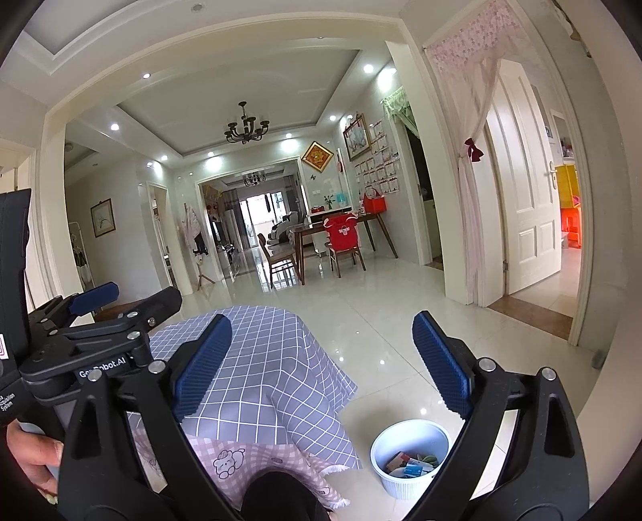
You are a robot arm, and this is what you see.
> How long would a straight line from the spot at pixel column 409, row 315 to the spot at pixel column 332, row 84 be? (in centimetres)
293.5 centimetres
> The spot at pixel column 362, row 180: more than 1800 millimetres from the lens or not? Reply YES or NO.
YES
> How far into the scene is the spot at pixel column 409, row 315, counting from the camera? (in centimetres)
173.7 centimetres
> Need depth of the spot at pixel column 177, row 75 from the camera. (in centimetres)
152.3 centimetres
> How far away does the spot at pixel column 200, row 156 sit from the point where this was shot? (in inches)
157.3 inches
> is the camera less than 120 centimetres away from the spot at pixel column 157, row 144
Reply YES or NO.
NO
